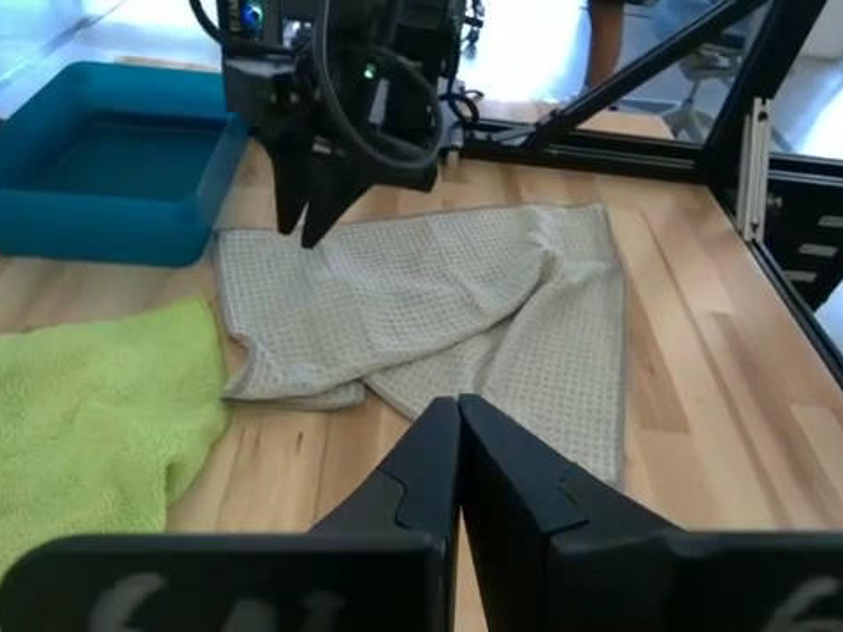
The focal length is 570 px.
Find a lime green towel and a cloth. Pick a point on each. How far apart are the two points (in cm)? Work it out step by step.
Lime green towel: at (21, 439), depth ≈ 34.2 cm
Cloth: at (448, 304), depth ≈ 46.7 cm
Gap in the image plane ≈ 28.2 cm
Depth gap = 46.7 - 34.2 = 12.5 cm
Distance = √(gap in the image plane² + depth gap²) = √(28.2² + 12.5²) = 30.8 cm
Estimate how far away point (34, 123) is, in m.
0.524
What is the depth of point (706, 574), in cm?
3.5
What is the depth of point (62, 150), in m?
0.565
